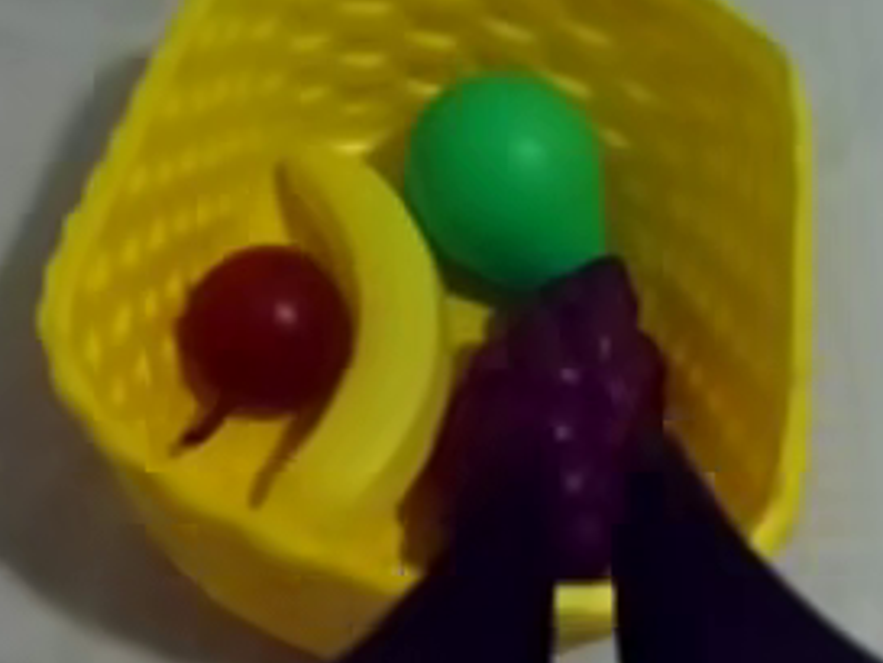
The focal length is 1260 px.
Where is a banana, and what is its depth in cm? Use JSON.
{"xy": [350, 467], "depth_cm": 33.4}
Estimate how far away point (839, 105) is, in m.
0.527
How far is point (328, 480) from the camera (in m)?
0.332
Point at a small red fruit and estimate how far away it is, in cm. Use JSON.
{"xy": [260, 328], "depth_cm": 34.6}
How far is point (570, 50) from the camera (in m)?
0.416
